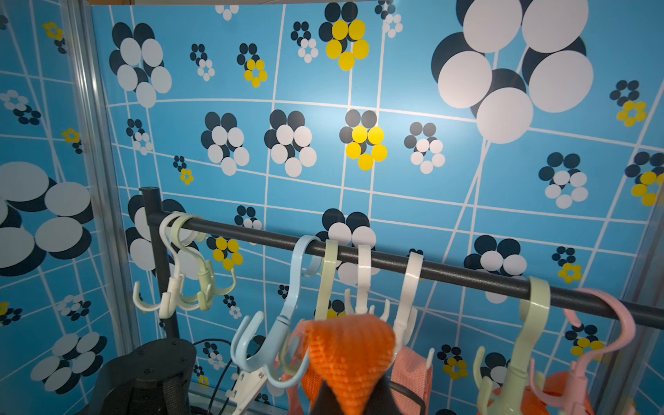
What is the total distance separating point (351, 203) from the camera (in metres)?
0.508

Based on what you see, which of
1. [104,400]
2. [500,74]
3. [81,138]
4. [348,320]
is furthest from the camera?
[81,138]

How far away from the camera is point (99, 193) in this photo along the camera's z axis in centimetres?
59.3

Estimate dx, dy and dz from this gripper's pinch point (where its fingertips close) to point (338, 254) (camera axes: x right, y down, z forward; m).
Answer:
(-0.007, 0.000, 0.153)

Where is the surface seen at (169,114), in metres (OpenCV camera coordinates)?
(-0.420, -0.198, 0.552)

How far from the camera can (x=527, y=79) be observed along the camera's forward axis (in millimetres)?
406

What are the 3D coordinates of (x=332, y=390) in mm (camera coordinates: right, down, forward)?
(-4, 49, 65)

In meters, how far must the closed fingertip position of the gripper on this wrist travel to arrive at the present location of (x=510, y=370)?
0.233

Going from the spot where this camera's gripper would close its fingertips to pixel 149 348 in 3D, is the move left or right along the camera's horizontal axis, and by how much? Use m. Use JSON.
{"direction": "left", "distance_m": 0.203}

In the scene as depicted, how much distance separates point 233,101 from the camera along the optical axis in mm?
517

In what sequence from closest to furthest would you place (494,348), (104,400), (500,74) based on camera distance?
(104,400)
(500,74)
(494,348)

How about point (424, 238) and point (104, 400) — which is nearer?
point (104, 400)

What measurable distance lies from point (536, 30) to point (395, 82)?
239 millimetres

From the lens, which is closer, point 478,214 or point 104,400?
point 104,400

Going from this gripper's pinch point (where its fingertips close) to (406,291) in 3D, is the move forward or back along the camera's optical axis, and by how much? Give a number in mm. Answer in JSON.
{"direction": "forward", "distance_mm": 146}

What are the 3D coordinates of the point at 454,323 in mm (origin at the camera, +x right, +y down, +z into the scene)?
(245, 251, 516)

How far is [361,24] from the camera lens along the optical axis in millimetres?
440

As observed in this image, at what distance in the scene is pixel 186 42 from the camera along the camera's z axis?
1.677 ft

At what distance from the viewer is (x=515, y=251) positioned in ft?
1.515

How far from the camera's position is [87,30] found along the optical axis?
530 mm

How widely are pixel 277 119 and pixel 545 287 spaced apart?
1.656 feet

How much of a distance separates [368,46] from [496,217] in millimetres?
398

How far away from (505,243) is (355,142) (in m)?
0.355

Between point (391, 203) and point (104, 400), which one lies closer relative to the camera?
point (104, 400)

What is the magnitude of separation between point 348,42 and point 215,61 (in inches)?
11.62

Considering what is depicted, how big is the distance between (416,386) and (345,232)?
0.305 meters

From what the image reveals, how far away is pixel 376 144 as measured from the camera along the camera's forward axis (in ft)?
1.559
